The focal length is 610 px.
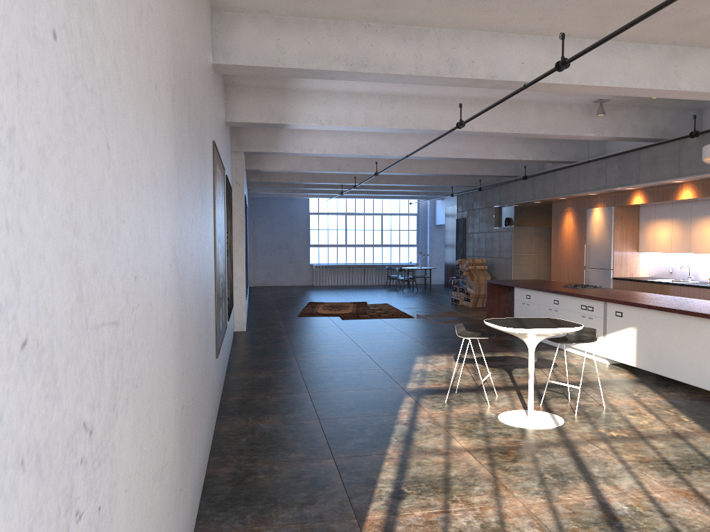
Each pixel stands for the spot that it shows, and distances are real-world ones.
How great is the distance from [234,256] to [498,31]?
708 cm

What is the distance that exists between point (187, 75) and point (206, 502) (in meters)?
2.70

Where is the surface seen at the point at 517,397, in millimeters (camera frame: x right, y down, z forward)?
(1511, 1313, 6793)

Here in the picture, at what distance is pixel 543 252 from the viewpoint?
1573 cm

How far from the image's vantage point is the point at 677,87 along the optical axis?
7057 millimetres

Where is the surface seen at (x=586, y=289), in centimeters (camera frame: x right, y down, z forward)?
(332, 17, 993)

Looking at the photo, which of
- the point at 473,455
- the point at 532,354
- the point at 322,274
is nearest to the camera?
the point at 473,455

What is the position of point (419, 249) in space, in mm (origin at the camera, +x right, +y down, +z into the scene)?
(1619, -1297, 26184)

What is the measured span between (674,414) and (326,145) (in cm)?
816

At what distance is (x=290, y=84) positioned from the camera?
28.6 ft

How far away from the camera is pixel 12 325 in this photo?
0.93 metres

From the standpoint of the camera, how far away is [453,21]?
624 centimetres

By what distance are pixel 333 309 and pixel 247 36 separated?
10.2 m

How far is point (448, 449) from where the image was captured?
16.7 feet

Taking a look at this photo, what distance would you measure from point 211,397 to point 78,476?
4.10 meters

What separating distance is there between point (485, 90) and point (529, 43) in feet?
7.92

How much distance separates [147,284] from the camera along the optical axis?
6.99 ft

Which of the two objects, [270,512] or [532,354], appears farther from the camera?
[532,354]

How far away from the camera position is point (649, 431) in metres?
5.57

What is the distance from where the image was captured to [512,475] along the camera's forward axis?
4.52 metres

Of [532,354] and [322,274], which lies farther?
[322,274]

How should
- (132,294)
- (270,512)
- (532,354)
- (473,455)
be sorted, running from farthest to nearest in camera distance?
1. (532,354)
2. (473,455)
3. (270,512)
4. (132,294)

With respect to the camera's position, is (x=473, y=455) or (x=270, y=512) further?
(x=473, y=455)
